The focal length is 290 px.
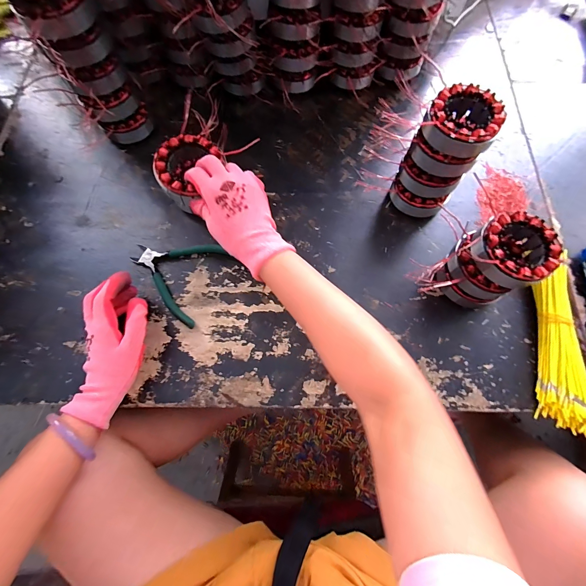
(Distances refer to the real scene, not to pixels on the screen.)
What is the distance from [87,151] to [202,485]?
854 millimetres

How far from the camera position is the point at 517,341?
0.406m

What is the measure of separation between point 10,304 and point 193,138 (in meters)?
0.348

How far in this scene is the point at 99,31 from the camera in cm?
39.0

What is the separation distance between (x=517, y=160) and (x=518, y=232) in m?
0.233

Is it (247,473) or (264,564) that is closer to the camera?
(264,564)

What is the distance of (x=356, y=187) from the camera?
493 mm

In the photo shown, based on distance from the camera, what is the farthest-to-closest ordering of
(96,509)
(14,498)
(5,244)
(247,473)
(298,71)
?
(247,473)
(298,71)
(5,244)
(96,509)
(14,498)

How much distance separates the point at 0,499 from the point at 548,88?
38.92 inches

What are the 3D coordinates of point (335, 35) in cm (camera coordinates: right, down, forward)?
(7.1, -43.1, 49.2)

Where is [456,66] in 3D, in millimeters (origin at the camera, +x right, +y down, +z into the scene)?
(322, -444, 578)

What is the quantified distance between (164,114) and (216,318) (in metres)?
0.426

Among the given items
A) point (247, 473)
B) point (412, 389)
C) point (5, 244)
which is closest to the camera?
point (412, 389)

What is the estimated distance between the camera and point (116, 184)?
48.9 cm

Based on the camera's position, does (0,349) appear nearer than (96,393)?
No

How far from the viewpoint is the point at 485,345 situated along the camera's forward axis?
40.4 cm

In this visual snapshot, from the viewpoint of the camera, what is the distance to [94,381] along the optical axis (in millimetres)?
337

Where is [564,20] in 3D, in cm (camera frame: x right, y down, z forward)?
(56.8, -57.2, 61.6)

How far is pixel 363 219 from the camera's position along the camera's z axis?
472 millimetres

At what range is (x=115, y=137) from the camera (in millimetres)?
493

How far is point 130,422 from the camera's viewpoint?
17.33 inches

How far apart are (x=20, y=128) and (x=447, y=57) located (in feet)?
2.663
